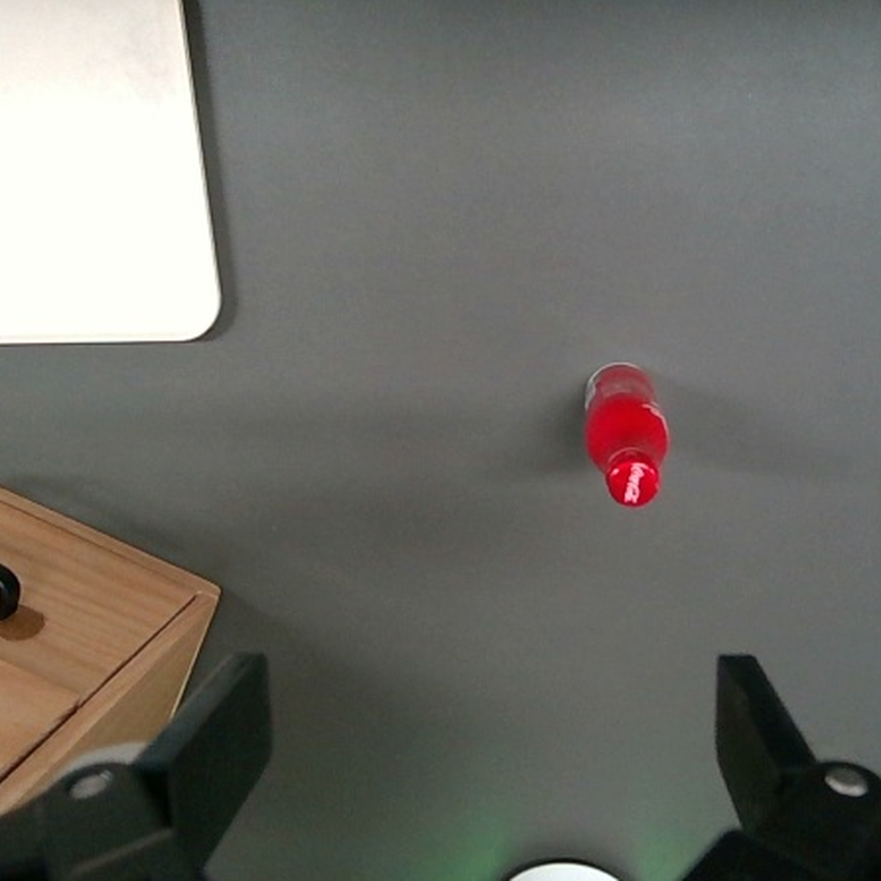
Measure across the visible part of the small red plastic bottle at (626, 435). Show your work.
True size ~ 5.0 cm
Edges: (586, 435), (669, 435)
Size in the image = 669 - 586 = 83 px
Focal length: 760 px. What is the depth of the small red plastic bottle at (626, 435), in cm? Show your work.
Depth = focal length * true size / size in the image = 760 * 5.0 / 83 = 45.8 cm
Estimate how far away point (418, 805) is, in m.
0.70
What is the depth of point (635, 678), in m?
0.65
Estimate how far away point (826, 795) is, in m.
0.09
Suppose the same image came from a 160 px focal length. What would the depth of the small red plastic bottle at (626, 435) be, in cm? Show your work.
Depth = focal length * true size / size in the image = 160 * 5.0 / 83 = 9.6 cm
